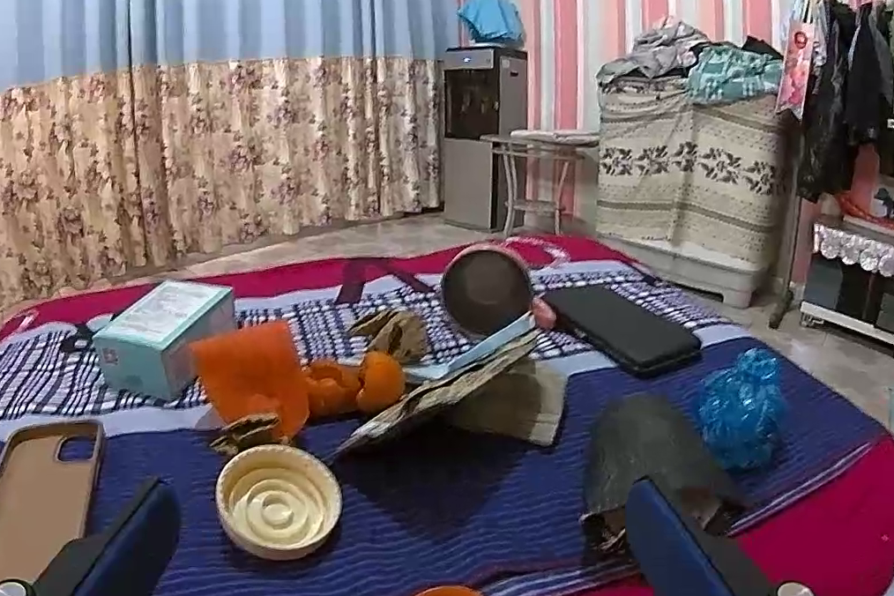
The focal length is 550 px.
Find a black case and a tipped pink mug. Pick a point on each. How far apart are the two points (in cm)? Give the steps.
Black case: at (625, 328), depth ≈ 42.5 cm
Tipped pink mug: at (491, 294), depth ≈ 45.0 cm
Difference across the image ≈ 11.4 cm
Depth difference = 45.0 - 42.5 = 2.5 cm
Straight-line distance = sqrt(difference across the image^2 + depth difference^2) = sqrt(11.4^2 + 2.5^2) = 11.7 cm
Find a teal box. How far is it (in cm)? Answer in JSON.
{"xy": [166, 338], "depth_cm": 35.3}
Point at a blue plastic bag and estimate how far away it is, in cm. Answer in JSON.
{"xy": [742, 409], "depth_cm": 27.9}
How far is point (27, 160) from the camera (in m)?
1.745
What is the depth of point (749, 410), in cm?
27.4
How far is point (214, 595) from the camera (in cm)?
20.9
